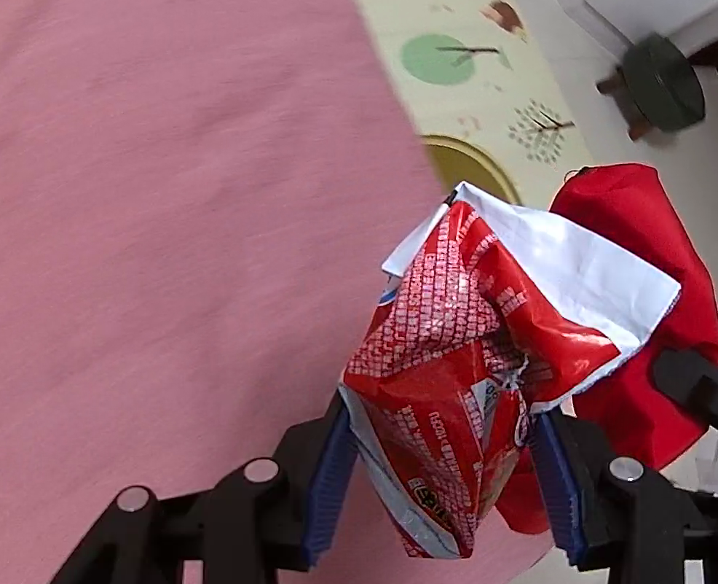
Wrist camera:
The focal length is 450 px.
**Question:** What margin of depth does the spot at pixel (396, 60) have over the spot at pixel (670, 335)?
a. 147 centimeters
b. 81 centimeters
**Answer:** b

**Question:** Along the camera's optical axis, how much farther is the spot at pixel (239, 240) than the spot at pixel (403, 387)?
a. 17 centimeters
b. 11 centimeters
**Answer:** a

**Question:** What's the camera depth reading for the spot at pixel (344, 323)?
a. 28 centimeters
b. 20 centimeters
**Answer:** a

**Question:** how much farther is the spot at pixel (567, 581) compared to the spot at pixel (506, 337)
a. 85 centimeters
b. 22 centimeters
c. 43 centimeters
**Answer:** a

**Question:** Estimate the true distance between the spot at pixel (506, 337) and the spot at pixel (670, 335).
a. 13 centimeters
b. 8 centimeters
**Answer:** b

